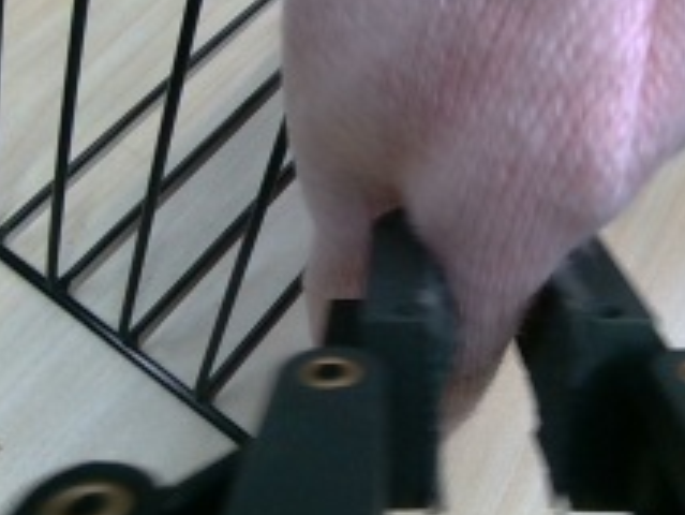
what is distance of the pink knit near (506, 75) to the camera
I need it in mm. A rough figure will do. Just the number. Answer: 79
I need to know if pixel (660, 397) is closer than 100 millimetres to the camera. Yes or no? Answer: yes
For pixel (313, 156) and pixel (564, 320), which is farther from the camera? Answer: pixel (313, 156)
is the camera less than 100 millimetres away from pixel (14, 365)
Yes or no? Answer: no
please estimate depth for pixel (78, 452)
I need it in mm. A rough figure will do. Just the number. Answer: 231
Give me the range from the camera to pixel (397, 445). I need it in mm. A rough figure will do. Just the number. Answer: 80
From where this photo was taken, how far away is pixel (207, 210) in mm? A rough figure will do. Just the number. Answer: 267
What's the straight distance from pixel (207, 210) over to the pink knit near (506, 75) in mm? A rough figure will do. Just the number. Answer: 201
